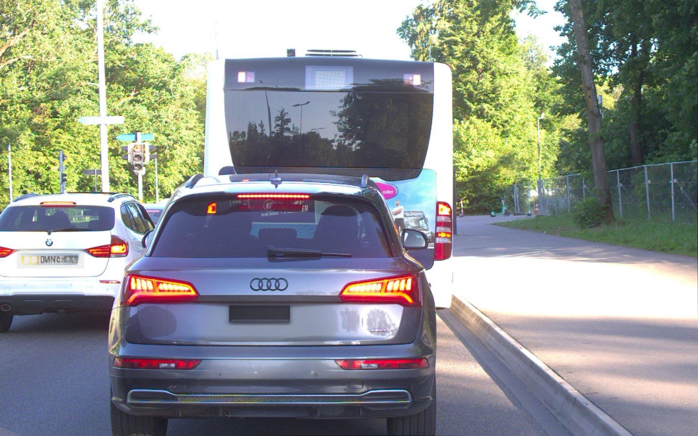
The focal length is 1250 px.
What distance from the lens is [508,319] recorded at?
1345 centimetres

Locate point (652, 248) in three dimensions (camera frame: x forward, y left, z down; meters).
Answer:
(27.31, -6.69, 0.77)

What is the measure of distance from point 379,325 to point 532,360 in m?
4.14

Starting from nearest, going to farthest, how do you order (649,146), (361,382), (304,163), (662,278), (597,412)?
(361,382)
(597,412)
(304,163)
(662,278)
(649,146)

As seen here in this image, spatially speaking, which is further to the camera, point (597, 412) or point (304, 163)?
point (304, 163)

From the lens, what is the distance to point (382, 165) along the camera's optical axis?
12328 mm

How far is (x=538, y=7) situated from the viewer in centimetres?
4413

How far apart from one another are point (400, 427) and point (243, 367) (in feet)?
3.36

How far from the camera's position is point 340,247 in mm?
7096

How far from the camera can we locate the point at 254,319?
6.63 meters

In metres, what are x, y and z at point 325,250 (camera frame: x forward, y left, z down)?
(6.56, 0.11, 0.19)

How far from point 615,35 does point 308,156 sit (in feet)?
126

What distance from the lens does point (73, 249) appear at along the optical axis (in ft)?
42.9

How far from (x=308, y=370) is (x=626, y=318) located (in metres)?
7.39

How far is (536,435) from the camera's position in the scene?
8.04 m

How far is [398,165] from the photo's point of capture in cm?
1236

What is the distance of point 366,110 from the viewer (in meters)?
12.3

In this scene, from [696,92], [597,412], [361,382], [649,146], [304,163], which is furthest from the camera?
[649,146]

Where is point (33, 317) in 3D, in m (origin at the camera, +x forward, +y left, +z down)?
(13.69, 3.43, 1.13)

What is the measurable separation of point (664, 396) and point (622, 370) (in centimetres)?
126

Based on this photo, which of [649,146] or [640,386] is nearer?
[640,386]

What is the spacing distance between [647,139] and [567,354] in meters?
43.2

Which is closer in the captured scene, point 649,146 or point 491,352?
point 491,352
